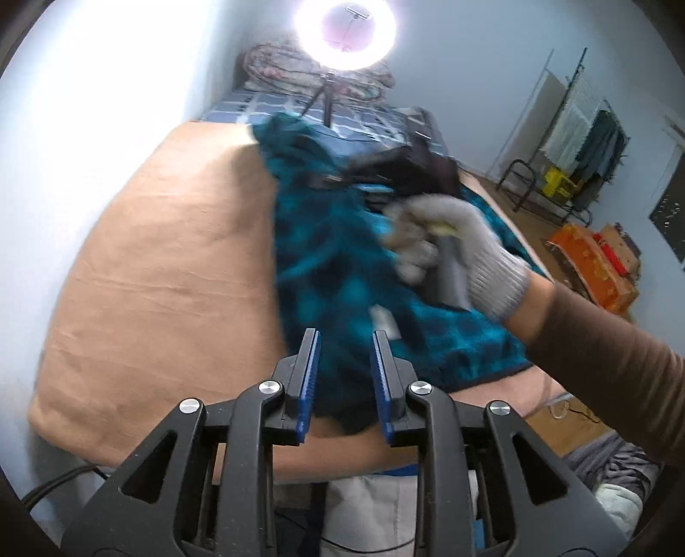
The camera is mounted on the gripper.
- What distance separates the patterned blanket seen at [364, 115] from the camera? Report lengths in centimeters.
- Relative to the camera, the patterned blanket seen at [364, 115] sits at a depth of 105.3 cm.
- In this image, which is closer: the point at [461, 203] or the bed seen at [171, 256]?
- The point at [461, 203] and the bed seen at [171, 256] differ in depth, and the closer of them is the point at [461, 203].
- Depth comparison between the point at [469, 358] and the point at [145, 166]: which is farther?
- For the point at [469, 358] versus the point at [145, 166], the deeper object is the point at [145, 166].
